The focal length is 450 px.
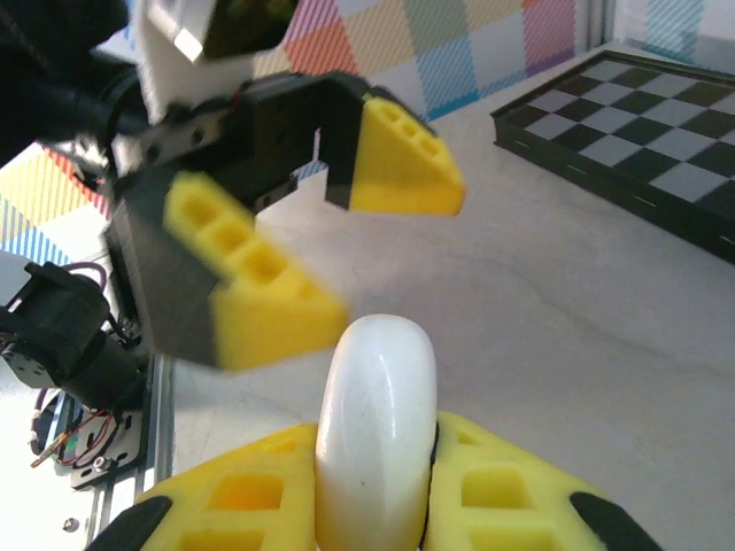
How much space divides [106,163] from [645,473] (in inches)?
13.35

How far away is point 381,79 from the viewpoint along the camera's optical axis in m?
0.67

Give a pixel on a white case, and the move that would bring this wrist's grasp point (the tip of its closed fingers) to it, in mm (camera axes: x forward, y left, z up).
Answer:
(378,380), offset (-20, -1, 18)

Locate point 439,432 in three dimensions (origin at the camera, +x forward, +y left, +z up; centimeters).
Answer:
(8.3, -1.4, -2.9)

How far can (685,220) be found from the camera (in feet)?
1.22

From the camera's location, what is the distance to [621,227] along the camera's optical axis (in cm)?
41.4

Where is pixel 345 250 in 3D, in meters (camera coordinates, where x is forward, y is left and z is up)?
(0.516, 0.019, 0.030)

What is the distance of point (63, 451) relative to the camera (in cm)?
42.2

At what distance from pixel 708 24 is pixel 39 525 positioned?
88.7 centimetres

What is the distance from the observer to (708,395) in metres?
0.29

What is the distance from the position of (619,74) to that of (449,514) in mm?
604

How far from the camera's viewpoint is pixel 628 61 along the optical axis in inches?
20.95

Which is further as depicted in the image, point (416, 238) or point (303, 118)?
point (416, 238)

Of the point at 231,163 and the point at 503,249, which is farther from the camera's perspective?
the point at 503,249

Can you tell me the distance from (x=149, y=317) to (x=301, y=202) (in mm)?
493

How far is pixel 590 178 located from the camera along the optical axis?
0.45 metres

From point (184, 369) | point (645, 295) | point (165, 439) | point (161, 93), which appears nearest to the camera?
point (161, 93)

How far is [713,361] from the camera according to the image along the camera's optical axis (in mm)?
308
